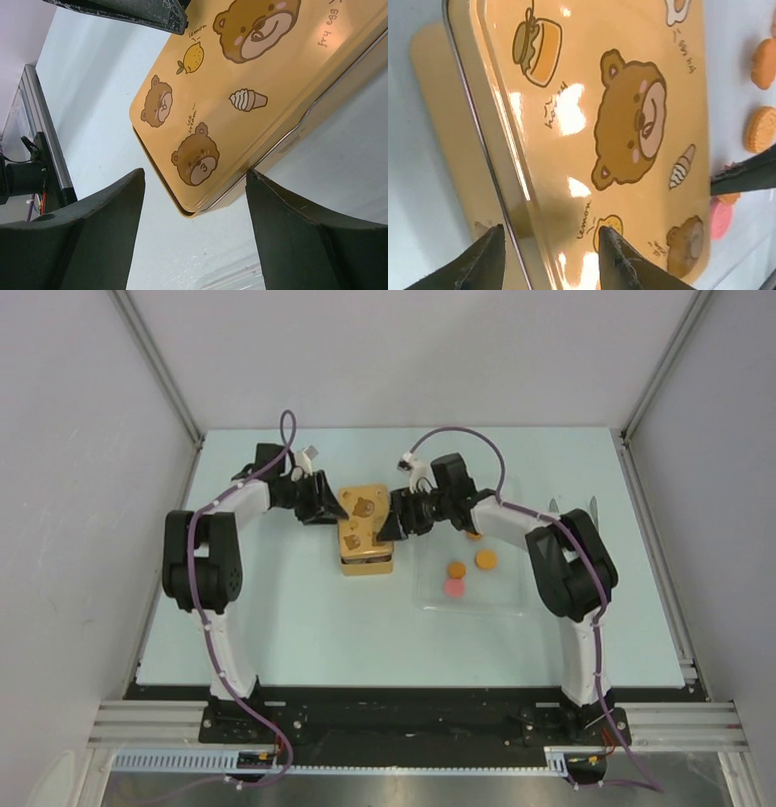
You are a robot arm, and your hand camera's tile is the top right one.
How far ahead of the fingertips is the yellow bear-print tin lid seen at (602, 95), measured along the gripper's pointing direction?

about 4.8 cm

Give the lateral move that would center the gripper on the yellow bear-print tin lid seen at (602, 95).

right by 2.1 cm

